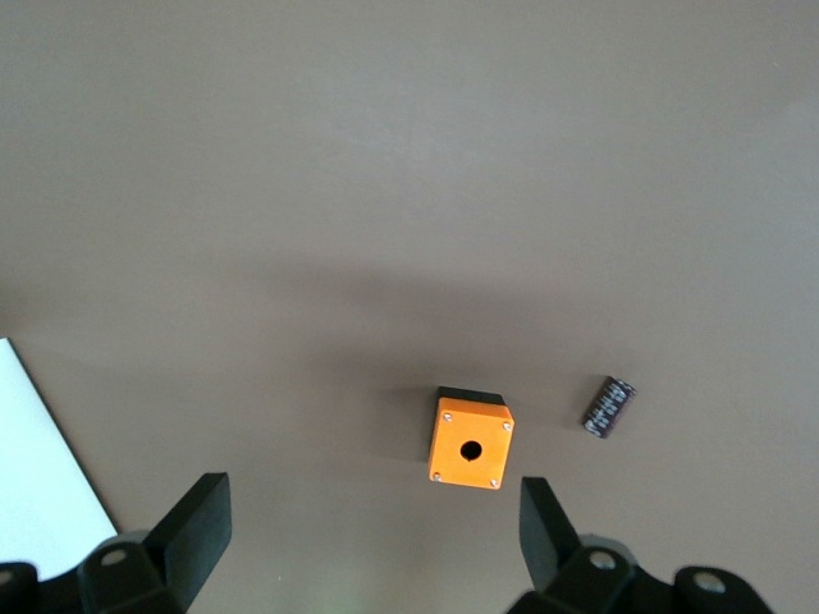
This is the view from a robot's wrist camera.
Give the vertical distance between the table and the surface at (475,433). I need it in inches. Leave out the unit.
2.4
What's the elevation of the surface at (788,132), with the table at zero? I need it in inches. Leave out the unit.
0.0
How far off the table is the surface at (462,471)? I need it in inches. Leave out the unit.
2.4
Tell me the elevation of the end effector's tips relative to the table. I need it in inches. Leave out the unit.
14.1
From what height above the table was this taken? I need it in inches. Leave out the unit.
19.9
